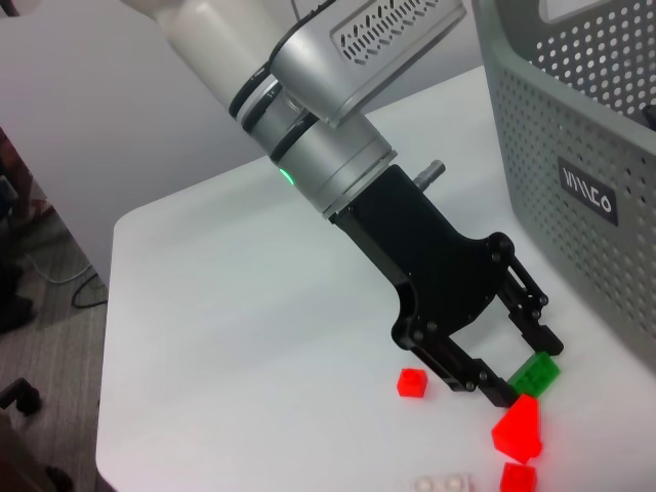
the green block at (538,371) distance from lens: 367 millimeters
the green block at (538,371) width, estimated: 19 millimeters
